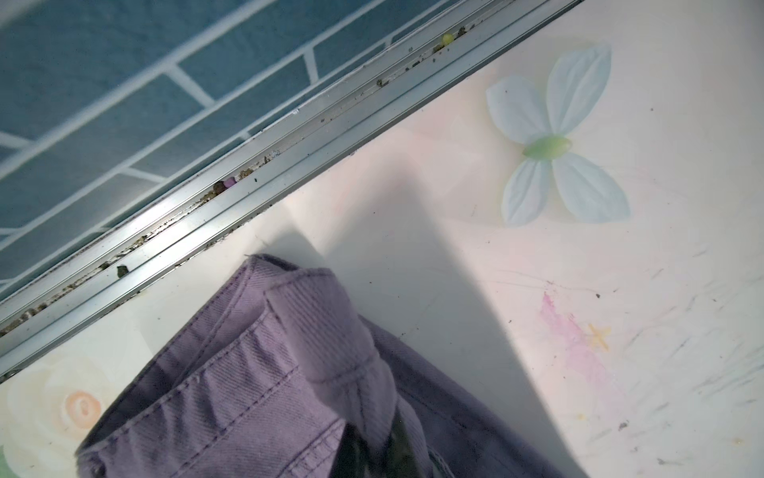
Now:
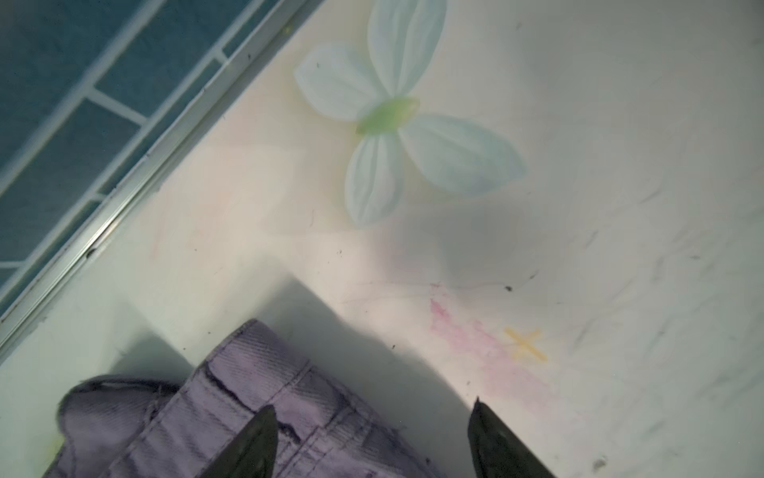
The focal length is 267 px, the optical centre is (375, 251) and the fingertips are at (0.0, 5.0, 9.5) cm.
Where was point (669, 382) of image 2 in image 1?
[677, 378]
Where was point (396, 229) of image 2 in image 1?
[533, 235]
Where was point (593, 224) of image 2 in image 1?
[661, 263]
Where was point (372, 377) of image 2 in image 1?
[489, 340]
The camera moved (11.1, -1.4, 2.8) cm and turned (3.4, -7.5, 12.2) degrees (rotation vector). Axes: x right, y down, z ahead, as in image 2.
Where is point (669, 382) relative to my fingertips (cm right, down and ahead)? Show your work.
Match in image 1: (677, 378)
Lens distortion: small
Without the rotation = (677, 378) rotated by (-3.4, 7.5, -12.2) degrees = (810, 338)
Parallax in x = 810 − 669 = 141 px
Pixels from centre = 810 − 375 = 435 px
Depth = (focal length × move right − pixels from centre × move ahead) / parallax = (267 × 11.1 − 435 × 2.8) / 141 = (2963.7 − 1218) / 141 = 1745.7 / 141 = 12.4 cm
Right of the camera ≈ 13.7 cm
Down from the camera ≈ 5.6 cm
From the fingertips = (right, down, depth) − fingertips = (13.7, 5.6, 12.4) − (0.0, 5.0, 9.5) = (13.7, 0.6, 2.9) cm
Between the fingers? no
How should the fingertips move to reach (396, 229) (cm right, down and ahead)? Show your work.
Match in image 1: (533, 235)
Lens distortion: small
Without the rotation = (533, 235) rotated by (-3.4, 7.5, -12.2) degrees = (577, 210)
Parallax in x = 577 − 396 = 181 px
Pixels from centre = 577 − 375 = 202 px
Depth = (focal length × move right − pixels from centre × move ahead) / parallax = (267 × 11.1 − 202 × 2.8) / 181 = (2963.7 − 565.6) / 181 = 2398.1 / 181 = 13.2 cm
Right of the camera = (x − centre x) × depth / focal length = (396 − 375) × 13.2 / 267 = 1.0 cm
Down from the camera = (y − centre y) × depth / focal length = (229 − 251) × 13.2 / 267 = -1.1 cm
From the fingertips = (right, down, depth) − fingertips = (1.0, -1.1, 13.2) − (0.0, 5.0, 9.5) = (1.0, -6.1, 3.7) cm
Between the fingers? no
